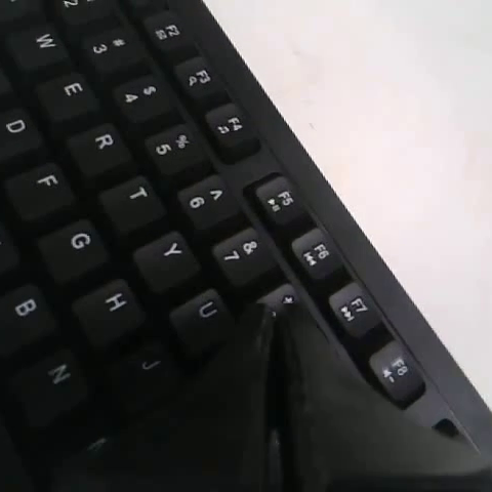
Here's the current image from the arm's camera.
Input: Determine whether the keyboard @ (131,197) is within 1 inch of the end-effector fingertips.
Output: No.
